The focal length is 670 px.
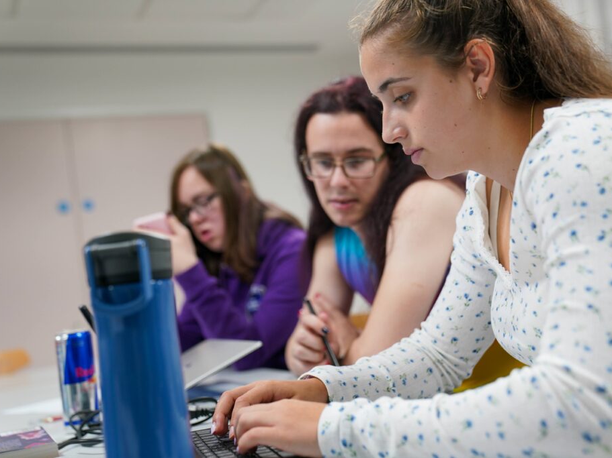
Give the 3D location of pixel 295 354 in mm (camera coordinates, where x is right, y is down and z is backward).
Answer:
(-22, 264, -1416)

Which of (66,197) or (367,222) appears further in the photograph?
(66,197)

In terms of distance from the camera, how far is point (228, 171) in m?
2.13

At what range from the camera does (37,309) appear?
391 cm

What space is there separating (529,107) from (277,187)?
12.3ft

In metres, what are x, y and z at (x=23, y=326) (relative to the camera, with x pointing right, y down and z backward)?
(-1.61, 0.56, -3.86)

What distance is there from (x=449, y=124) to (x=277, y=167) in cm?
378

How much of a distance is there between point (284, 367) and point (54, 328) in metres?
2.54

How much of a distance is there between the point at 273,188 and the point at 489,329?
3581 mm

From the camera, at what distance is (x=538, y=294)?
2.79 ft

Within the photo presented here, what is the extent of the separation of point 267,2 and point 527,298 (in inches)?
118

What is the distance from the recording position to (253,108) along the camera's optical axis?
4567 millimetres

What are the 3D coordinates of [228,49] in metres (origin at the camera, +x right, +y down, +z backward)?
(-0.51, -1.17, -4.41)

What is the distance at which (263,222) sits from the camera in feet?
7.06

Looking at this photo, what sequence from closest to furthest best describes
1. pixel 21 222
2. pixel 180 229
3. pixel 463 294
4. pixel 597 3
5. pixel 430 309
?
pixel 463 294
pixel 430 309
pixel 180 229
pixel 597 3
pixel 21 222

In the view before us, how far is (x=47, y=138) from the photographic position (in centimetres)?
404

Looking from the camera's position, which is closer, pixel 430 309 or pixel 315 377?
pixel 315 377

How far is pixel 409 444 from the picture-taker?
676mm

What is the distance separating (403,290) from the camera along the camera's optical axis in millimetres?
1235

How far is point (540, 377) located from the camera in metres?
0.63

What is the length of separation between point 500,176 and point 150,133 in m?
3.63

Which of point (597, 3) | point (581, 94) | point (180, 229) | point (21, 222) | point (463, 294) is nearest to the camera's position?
point (581, 94)

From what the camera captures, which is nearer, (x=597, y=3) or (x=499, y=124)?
(x=499, y=124)
